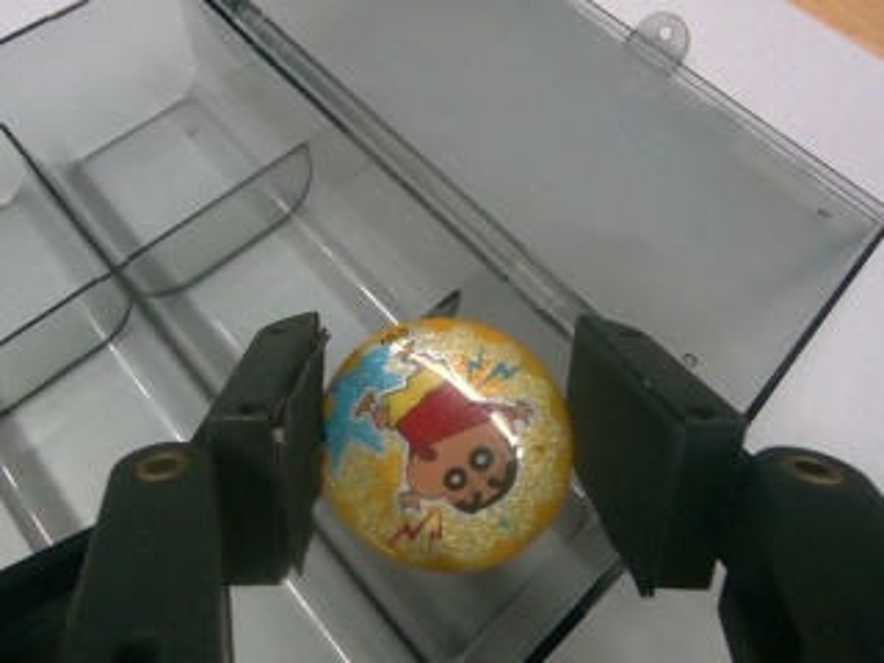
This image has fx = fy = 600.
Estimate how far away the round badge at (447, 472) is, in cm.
8.9
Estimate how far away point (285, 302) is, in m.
0.169
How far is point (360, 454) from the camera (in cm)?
8.7
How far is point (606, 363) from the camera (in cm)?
8.2
